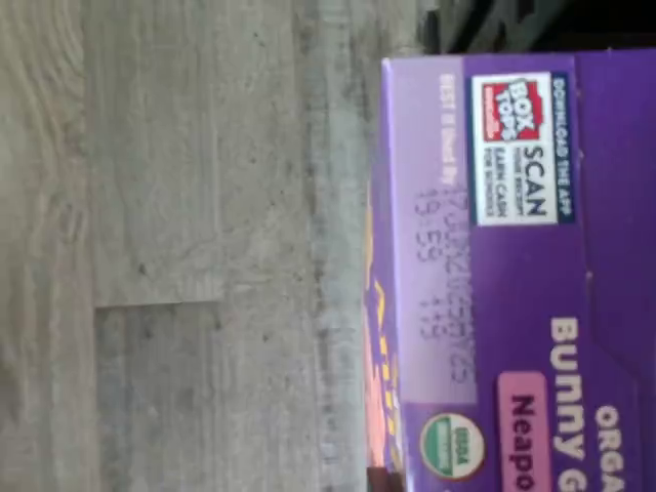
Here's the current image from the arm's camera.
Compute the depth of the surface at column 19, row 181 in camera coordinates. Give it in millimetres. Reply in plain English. The camera's distance to the surface at column 19, row 181 comes out to 412 millimetres.
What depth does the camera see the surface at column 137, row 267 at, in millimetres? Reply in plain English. The depth of the surface at column 137, row 267 is 411 millimetres.
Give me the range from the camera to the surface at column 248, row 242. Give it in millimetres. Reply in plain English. The scene depth at the surface at column 248, row 242 is 414 millimetres.
